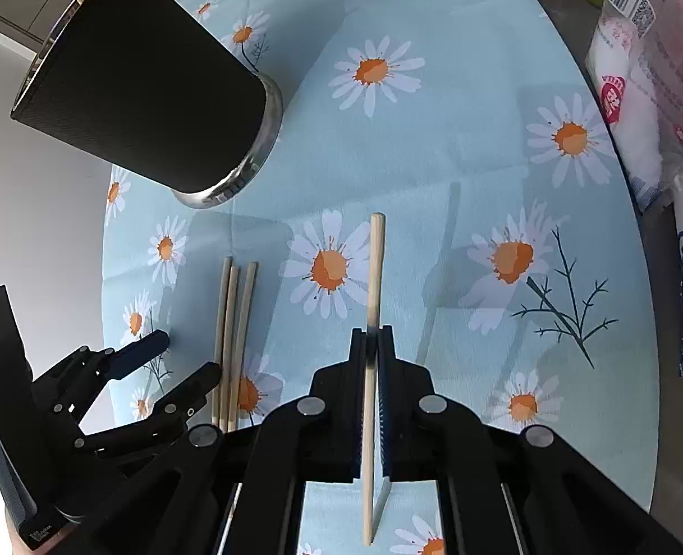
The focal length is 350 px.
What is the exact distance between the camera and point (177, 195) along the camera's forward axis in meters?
0.254

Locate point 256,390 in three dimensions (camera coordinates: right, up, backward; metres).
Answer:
(-0.055, -0.072, -0.208)

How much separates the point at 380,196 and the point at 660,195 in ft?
0.523

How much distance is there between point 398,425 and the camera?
0.077m

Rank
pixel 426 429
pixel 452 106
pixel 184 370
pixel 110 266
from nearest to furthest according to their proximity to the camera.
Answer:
1. pixel 426 429
2. pixel 452 106
3. pixel 184 370
4. pixel 110 266

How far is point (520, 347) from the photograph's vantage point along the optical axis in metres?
0.152

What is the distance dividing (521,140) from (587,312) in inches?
3.89

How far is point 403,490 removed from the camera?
16.6 cm

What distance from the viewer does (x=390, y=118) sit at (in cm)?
19.2

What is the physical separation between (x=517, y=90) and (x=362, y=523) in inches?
10.83

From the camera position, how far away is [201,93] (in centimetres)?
16.7

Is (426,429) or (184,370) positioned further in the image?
(184,370)

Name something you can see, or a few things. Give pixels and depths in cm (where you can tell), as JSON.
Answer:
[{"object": "single chopstick", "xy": [375, 268]}, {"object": "white packet", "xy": [624, 105], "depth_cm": 11.3}]

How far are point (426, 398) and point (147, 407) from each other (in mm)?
270

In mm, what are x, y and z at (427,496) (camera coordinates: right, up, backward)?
(45, -123, -160)

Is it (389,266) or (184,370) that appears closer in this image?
(389,266)

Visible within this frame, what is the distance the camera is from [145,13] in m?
0.111

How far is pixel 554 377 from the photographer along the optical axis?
5.62 inches
